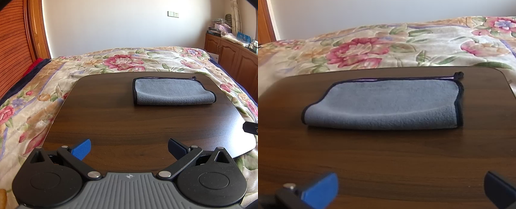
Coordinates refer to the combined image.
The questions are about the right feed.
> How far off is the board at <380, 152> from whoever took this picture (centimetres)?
33.4
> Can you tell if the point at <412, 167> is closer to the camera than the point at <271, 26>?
yep
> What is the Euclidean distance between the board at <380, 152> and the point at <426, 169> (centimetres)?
7.8
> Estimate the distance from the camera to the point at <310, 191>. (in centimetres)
9.5
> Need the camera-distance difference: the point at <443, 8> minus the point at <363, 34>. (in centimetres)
60.6
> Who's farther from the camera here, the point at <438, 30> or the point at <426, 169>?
point at <438, 30>
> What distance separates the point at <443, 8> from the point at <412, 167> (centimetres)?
159.3
